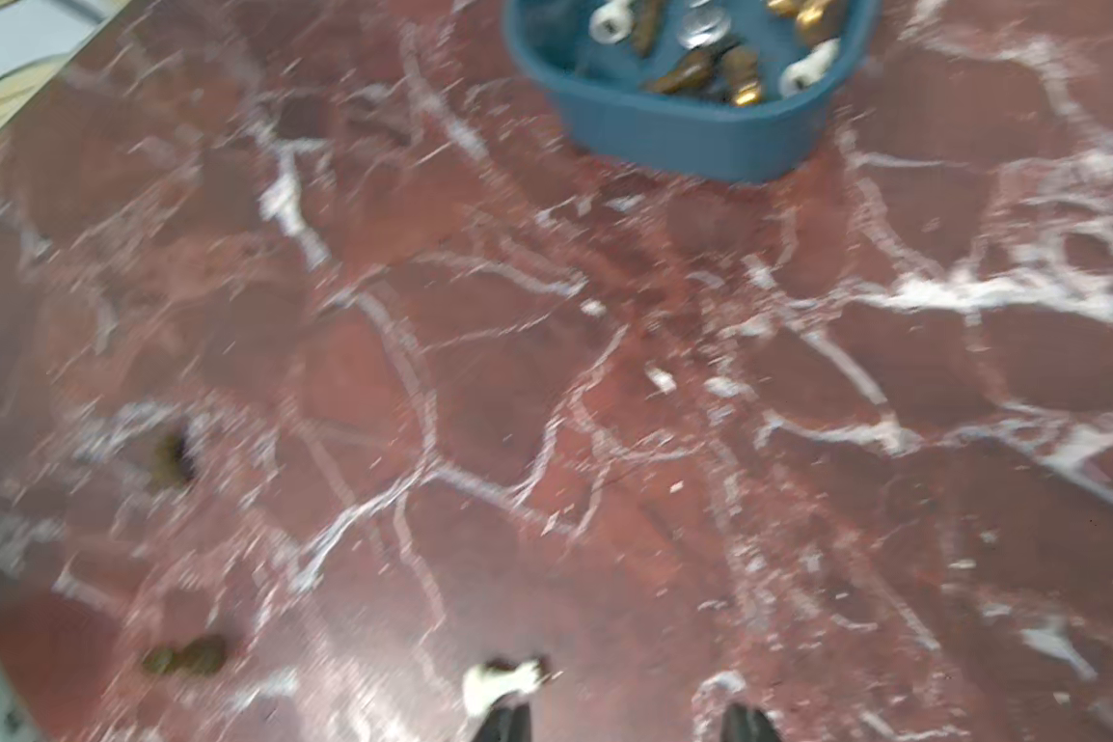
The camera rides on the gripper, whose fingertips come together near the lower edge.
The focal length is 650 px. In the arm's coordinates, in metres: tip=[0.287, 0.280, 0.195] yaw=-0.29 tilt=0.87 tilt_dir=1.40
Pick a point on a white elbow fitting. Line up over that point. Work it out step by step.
White elbow fitting: at (613, 18)
Going straight down, the gripper lands at: (682, 692)
Offset right in the image ≈ -0.027 m
Offset up in the image ≈ 0.315 m
Image right, in the arm's axes = (cos(yaw), sin(yaw)) = (cos(-0.29), sin(-0.29)) = (0.958, -0.286)
Image up, in the arm's axes = (-sin(yaw), cos(yaw)) = (0.286, 0.958)
Move = offset right × image right + offset up × image up = -0.027 × (0.958, -0.286) + 0.315 × (0.286, 0.958) = (0.064, 0.309) m
Goal = tip + move = (0.287, 0.280) + (0.064, 0.309) = (0.351, 0.589) m
Distance to move = √(0.064² + 0.309²) = 0.316 m
Lined up before moving (within 0.02 m)? 0.316 ≥ 0.02, so no
